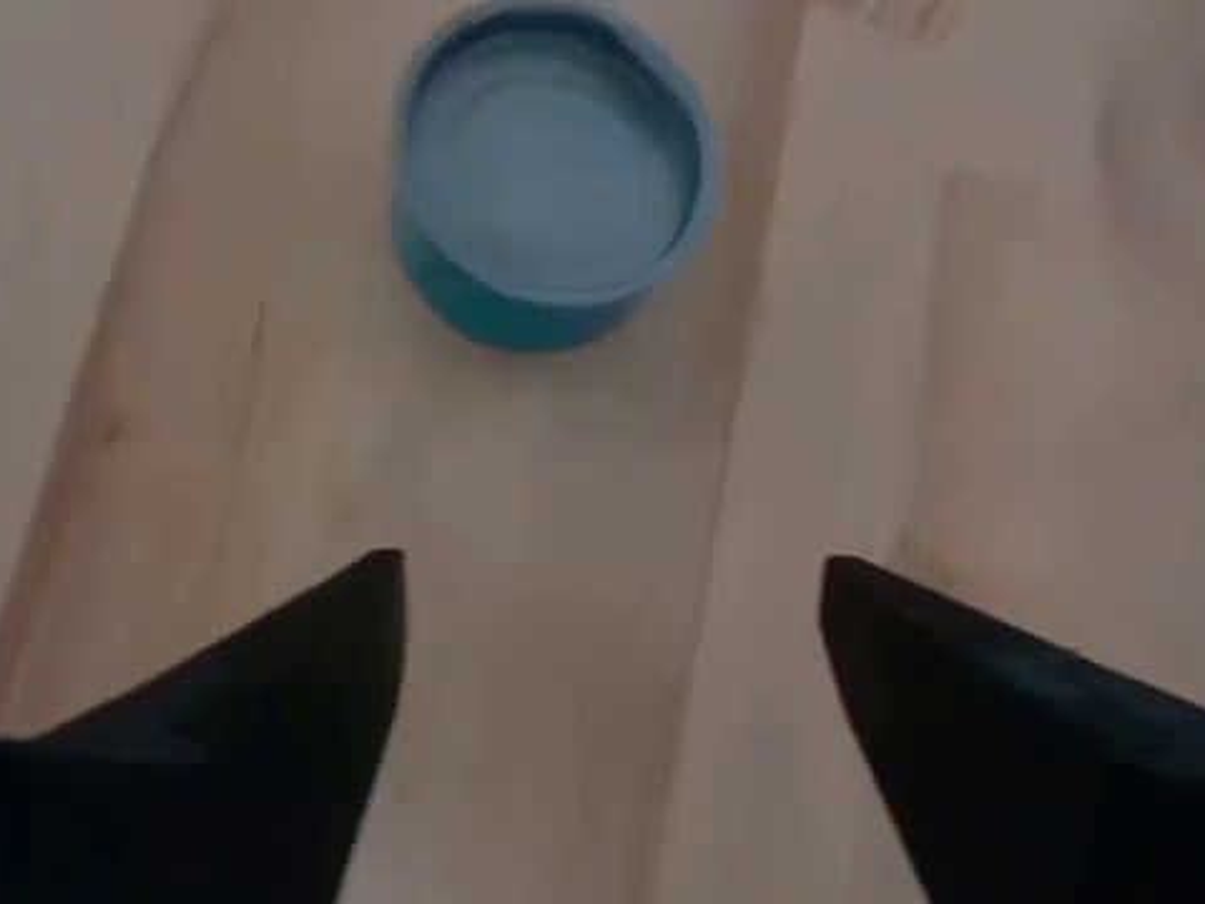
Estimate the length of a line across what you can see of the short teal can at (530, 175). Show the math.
Real size ≈ 6.7 cm
Endpoints: (395, 175), (716, 175)
Size in pixels = 716 - 395 = 321 px
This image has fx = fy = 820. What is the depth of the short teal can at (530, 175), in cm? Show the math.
Depth = focal length × real size / size in pixels = 820 × 6.7 / 321 = 17.1 cm
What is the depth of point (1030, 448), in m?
0.216
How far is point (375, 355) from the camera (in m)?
0.182
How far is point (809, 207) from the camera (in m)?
0.213
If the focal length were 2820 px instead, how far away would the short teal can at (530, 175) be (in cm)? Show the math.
Depth = focal length × real size / size in pixels = 2820 × 6.7 / 321 = 58.9 cm
